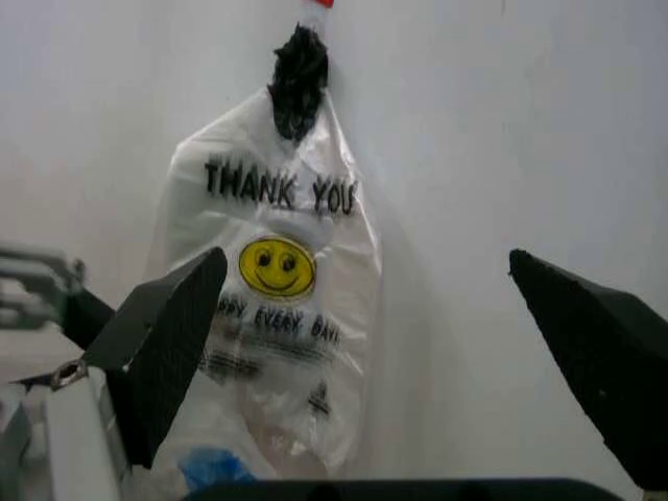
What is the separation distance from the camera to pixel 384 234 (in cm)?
48.6

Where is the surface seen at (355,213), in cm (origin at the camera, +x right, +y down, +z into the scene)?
(3.1, -3.7, 42.4)

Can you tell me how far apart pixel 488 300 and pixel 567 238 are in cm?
11.2

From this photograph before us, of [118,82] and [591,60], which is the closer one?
[591,60]

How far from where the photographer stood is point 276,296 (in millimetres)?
482

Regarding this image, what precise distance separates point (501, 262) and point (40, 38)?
0.866 m

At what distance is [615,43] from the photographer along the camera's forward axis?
16.29 inches

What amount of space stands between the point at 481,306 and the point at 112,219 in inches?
24.51

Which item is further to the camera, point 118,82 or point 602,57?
point 118,82

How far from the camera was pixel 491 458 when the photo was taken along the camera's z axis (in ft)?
1.497

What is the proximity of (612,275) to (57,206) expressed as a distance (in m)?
0.901

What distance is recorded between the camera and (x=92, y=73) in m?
0.611

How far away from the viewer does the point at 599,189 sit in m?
0.421

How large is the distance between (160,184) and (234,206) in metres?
0.174

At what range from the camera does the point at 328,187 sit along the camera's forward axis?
470 mm

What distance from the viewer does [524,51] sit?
43.9 centimetres

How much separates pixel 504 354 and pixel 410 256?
0.517 feet

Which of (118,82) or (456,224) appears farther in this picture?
(118,82)

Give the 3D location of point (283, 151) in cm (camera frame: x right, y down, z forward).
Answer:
(-6.9, -11.1, 49.4)

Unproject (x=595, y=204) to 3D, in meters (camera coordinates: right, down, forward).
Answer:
(0.335, -0.047, 0.423)

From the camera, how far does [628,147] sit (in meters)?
0.413
